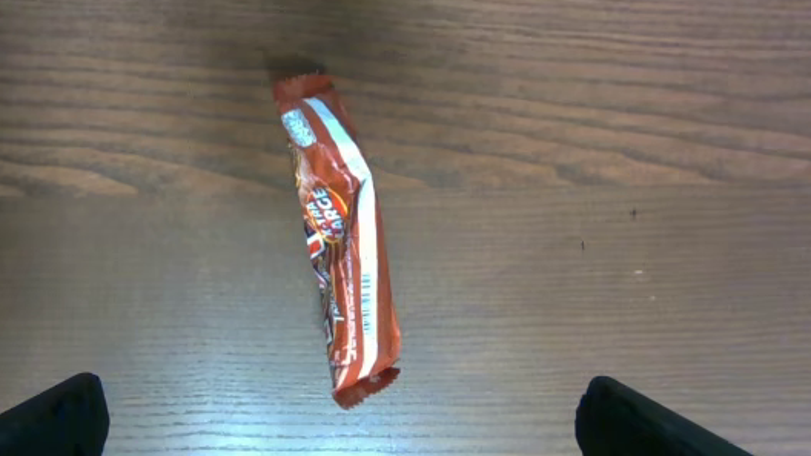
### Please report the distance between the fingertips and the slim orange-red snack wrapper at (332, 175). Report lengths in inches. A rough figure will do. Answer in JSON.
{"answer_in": 7}

